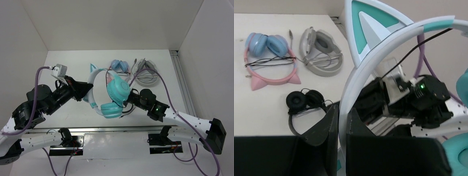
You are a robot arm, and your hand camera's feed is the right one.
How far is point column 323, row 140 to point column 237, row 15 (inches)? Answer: Approx. 31.4 in.
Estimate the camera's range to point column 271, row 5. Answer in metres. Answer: Approx. 0.710 m.
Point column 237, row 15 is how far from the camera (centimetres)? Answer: Approx. 64.8 cm.
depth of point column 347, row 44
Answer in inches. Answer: Approx. 35.9 in.
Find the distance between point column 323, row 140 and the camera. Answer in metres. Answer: Approx. 0.071 m.
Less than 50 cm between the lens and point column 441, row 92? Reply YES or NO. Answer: YES.
